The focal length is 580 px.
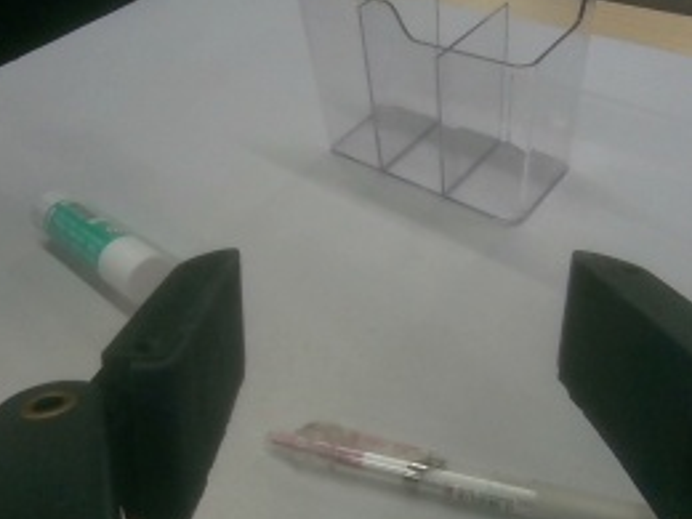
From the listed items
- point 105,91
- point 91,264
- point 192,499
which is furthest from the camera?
point 105,91

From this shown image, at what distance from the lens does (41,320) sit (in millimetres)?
285

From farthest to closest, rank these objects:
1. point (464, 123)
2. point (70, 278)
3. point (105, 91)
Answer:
1. point (105, 91)
2. point (70, 278)
3. point (464, 123)

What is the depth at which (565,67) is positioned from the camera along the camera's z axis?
244 mm

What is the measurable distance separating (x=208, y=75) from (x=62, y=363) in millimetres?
254

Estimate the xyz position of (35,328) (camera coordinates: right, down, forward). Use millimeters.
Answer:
(-151, 34, 282)

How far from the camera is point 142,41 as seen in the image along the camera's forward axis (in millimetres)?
494

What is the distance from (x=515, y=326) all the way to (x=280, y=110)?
0.733 ft

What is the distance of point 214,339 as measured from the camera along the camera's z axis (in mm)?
81

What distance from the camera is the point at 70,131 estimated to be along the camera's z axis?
40.6cm

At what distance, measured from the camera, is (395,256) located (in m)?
0.281

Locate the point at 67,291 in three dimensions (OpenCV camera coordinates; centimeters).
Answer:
(-14.2, 1.6, 29.7)

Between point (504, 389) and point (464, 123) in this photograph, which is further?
point (464, 123)

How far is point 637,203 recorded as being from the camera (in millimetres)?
283

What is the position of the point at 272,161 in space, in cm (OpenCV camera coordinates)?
(-4.4, -5.9, 34.9)

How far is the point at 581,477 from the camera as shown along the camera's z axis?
0.650ft

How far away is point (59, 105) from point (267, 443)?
13.32 inches

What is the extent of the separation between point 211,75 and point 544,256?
0.290 meters

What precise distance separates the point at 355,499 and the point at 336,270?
4.35 inches

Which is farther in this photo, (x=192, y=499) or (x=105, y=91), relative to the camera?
(x=105, y=91)

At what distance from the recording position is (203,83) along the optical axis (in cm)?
42.8

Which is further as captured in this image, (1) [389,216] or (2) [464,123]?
(1) [389,216]

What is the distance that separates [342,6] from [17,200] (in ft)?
0.778
